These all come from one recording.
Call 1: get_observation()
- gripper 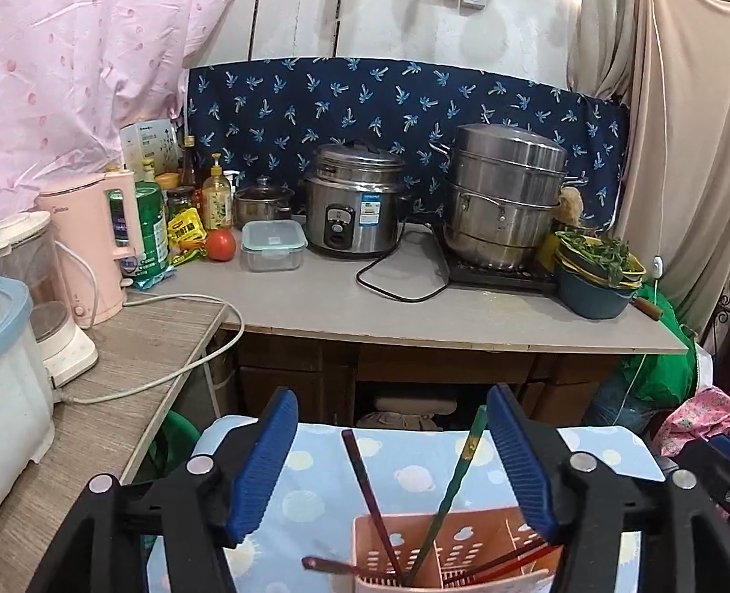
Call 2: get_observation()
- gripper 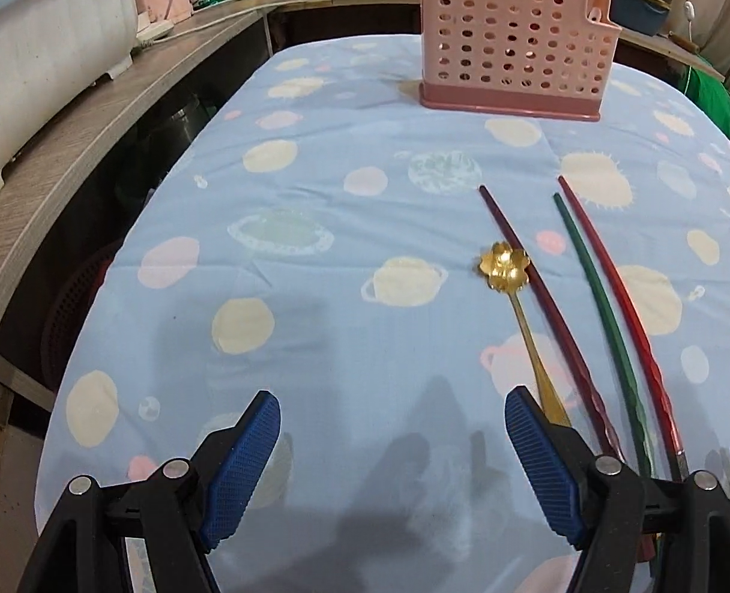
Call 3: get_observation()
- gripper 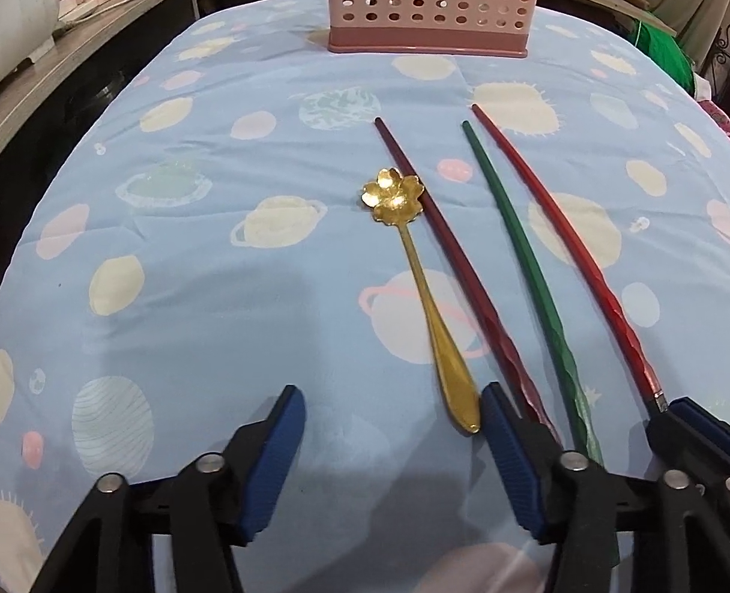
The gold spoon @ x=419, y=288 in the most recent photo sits 5.9 inches from the camera.
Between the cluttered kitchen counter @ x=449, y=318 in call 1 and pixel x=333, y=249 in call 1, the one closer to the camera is the cluttered kitchen counter @ x=449, y=318 in call 1.
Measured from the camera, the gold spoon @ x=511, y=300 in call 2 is 7.2 inches away.
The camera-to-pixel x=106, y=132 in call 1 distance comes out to 27.3 inches.
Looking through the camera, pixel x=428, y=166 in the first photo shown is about 42.7 inches away.
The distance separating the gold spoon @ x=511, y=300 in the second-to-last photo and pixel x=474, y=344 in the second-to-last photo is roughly 1.3 inches.
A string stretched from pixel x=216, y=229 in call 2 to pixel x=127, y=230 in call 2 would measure 16.4 inches.
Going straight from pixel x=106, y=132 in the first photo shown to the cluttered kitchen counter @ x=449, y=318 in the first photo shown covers 36.9 inches.
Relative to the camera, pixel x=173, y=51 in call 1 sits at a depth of 30.0 inches.
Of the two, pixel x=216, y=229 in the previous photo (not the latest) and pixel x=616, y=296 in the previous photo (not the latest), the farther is pixel x=216, y=229 in the previous photo (not the latest).
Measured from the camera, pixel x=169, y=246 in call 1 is 33.9 inches away.
